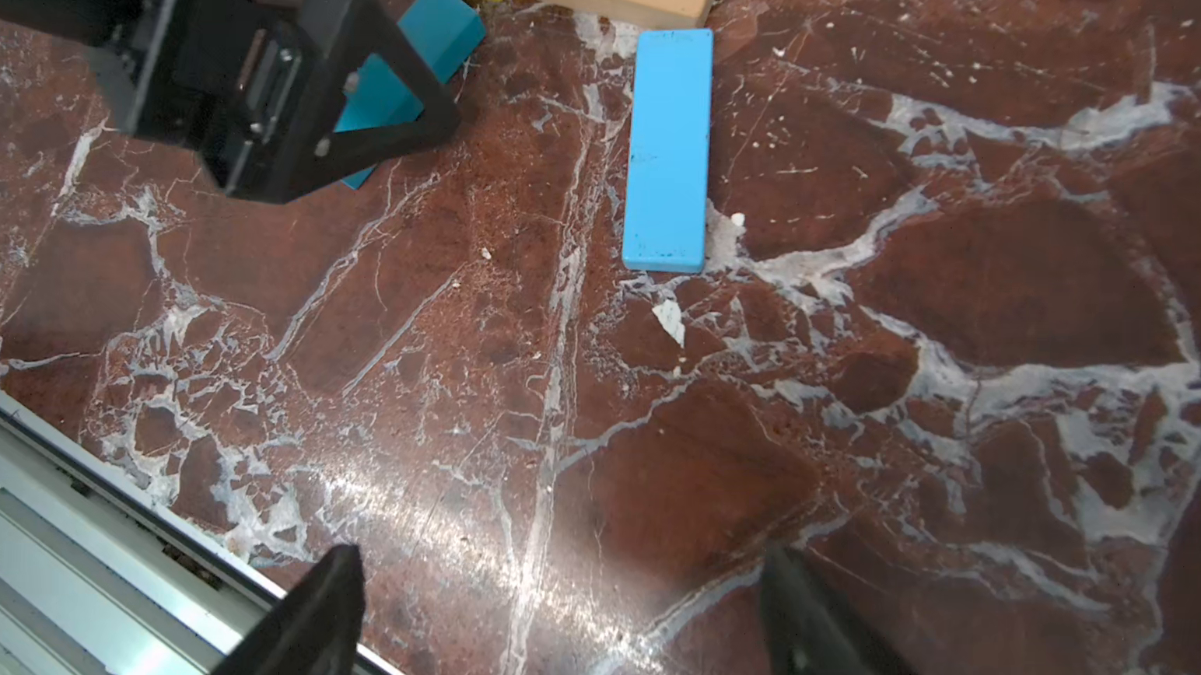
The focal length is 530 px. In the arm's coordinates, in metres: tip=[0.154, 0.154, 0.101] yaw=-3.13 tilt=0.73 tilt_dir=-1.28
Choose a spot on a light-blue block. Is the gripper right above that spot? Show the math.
Light-blue block: pixel (665, 162)
Going straight down, the gripper lands at: (627, 485)
Gap right in the picture ≈ 0.018 m
Gap up in the picture ≈ 0.108 m
Picture right, in the arm's axes = (cos(yaw), sin(yaw)) = (cos(-3.13), sin(-3.13)) = (-1.000, -0.012)
Picture up, in the arm's axes = (-sin(yaw), cos(yaw)) = (0.012, -1.000)
Move = gap right · picture right + gap up · picture up = 0.018 · (-1.000, -0.012) + 0.108 · (0.012, -1.000) = (-0.017, -0.108) m
New position = tip + move = (0.154, 0.154) + (-0.017, -0.108) = (0.137, 0.046) m
Length of the move = √((-0.017)² + (-0.108)²) = 0.109 m
Lined up (within 0.02 m)? 0.109 ≥ 0.02, so no
